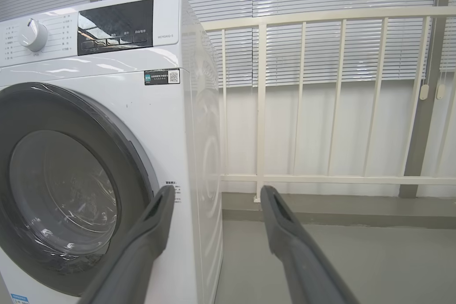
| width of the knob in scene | 5.1cm |
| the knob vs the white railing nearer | the knob |
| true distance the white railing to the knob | 106.1cm |
